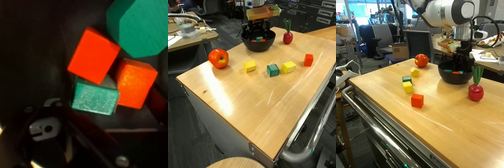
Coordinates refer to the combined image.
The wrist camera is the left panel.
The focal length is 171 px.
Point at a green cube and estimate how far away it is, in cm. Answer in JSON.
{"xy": [95, 99], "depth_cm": 12.8}
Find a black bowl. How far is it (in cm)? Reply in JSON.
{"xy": [20, 42], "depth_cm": 11.9}
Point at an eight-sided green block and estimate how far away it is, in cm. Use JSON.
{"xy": [147, 28], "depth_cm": 10.1}
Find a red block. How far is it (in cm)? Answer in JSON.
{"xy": [136, 86], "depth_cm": 13.8}
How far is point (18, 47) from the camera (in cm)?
11.9
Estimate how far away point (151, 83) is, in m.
0.137
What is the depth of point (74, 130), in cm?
9.2
